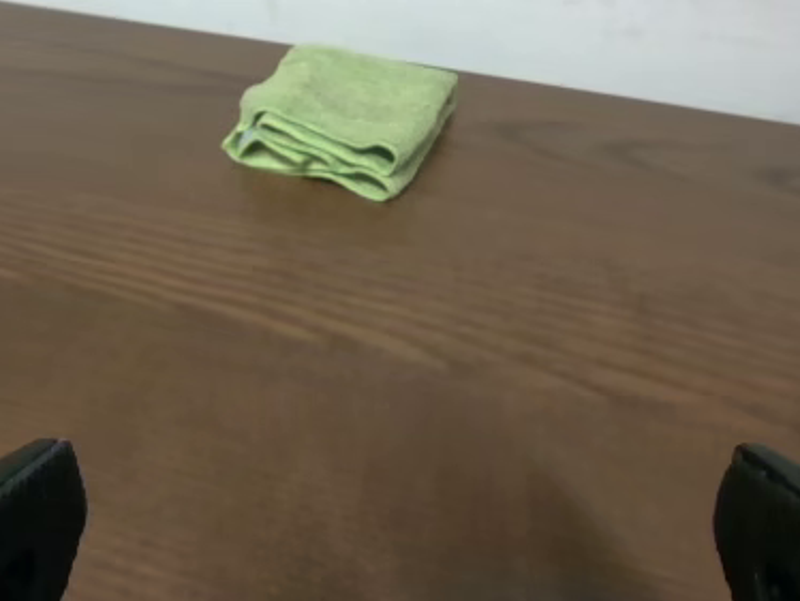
Camera distance of the green cloth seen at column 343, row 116?
a. 159 cm
b. 25 cm
c. 85 cm
d. 46 cm

d.

Which direction and how far sideways to align the fingertips with the green cloth?
a. 3 cm left
b. 3 cm right

a.

